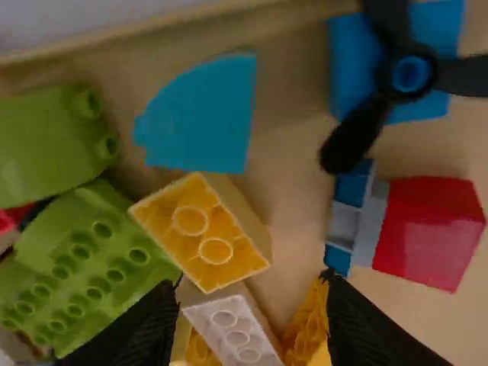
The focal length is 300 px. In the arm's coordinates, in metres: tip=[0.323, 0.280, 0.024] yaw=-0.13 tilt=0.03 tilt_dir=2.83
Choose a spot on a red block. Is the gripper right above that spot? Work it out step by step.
Red block: at (427, 232)
Where the gripper would land: (253, 249)
Gap right in the image ≈ 0.061 m
Gap up in the image ≈ 0.012 m
Image right, in the arm's axes = (cos(yaw), sin(yaw)) = (cos(-0.13), sin(-0.13)) = (0.992, -0.130)
Image up, in the arm's axes = (-sin(yaw), cos(yaw)) = (0.130, 0.992)
Move = gap right * image right + gap up * image up = 0.061 * (0.992, -0.130) + 0.012 * (0.130, 0.992) = (0.062, 0.004) m
Target = tip + move = (0.323, 0.280) + (0.062, 0.004) = (0.385, 0.284) m
Distance to move = sqrt(0.062^2 + 0.004^2) = 0.062 m
Lined up (within 0.02 m)? 0.062 >= 0.02, so no
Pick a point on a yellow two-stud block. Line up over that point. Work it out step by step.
Yellow two-stud block: at (215, 238)
Where the gripper would land: (253, 249)
Gap right in the image ≈ -0.014 m
Gap up in the image ≈ 0.006 m
Image right, in the arm's axes = (cos(yaw), sin(yaw)) = (cos(-0.13), sin(-0.13)) = (0.992, -0.130)
Image up, in the arm's axes = (-sin(yaw), cos(yaw)) = (0.130, 0.992)
Move = gap right * image right + gap up * image up = -0.014 * (0.992, -0.130) + 0.006 * (0.130, 0.992) = (-0.013, 0.008) m
Target = tip + move = (0.323, 0.280) + (-0.013, 0.008) = (0.310, 0.288) m
Distance to move = sqrt((-0.013)^2 + 0.008^2) = 0.015 m
Lined up before moving (within 0.02 m)? 0.015 < 0.02, so yes
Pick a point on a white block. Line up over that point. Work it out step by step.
White block: at (232, 324)
Where the gripper would land: (253, 249)
Gap right in the image ≈ -0.011 m
Gap up in the image ≈ -0.056 m
Image right, in the arm's axes = (cos(yaw), sin(yaw)) = (cos(-0.13), sin(-0.13)) = (0.992, -0.130)
Image up, in the arm's axes = (-sin(yaw), cos(yaw)) = (0.130, 0.992)
Move = gap right * image right + gap up * image up = -0.011 * (0.992, -0.130) + (-0.056) * (0.130, 0.992) = (-0.018, -0.054) m
Target = tip + move = (0.323, 0.280) + (-0.018, -0.054) = (0.305, 0.226) m
Distance to move = sqrt((-0.018)^2 + (-0.054)^2) = 0.057 m
Lined up before moving (within 0.02 m)? 0.057 >= 0.02, so no
